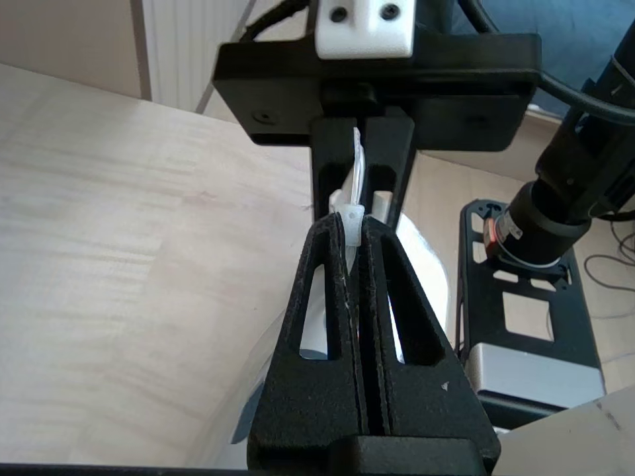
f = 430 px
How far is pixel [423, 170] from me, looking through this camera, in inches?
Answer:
About 59.9 inches from the camera.
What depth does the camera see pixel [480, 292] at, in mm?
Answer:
About 494 millimetres from the camera.
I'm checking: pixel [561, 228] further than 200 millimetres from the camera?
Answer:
Yes
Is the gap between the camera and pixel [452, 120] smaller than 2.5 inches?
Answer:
No
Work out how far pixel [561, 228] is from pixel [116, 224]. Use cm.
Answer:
The distance is about 44.1 centimetres.
